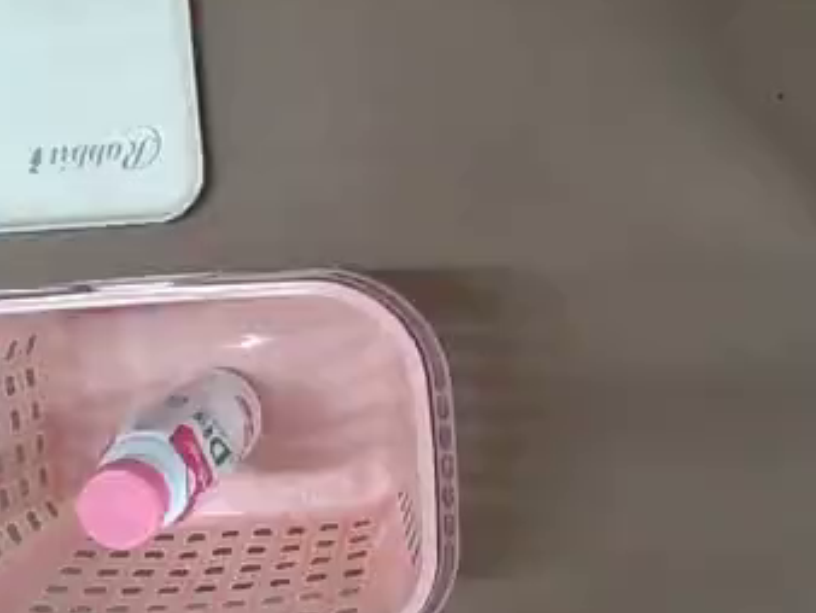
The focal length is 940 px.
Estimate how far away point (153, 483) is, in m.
0.438
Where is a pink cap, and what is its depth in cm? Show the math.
Location: (121, 505)
Edges: (91, 538), (158, 471)
Apparent size = √((158 − 91)² + (538 − 471)²) = 95 px
True size ≈ 4.2 cm
Distance from the camera = focal length × true size / apparent size = 940 × 4.2 / 95 = 41.6 cm
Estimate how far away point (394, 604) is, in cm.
48.8
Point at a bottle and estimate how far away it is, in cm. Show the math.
Location: (162, 462)
Edges: (132, 421), (201, 493)
Apparent size = √((201 − 132)² + (493 − 421)²) = 100 px
True size ≈ 5.3 cm
Distance from the camera = focal length × true size / apparent size = 940 × 5.3 / 100 = 49.8 cm
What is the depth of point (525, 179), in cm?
61.4
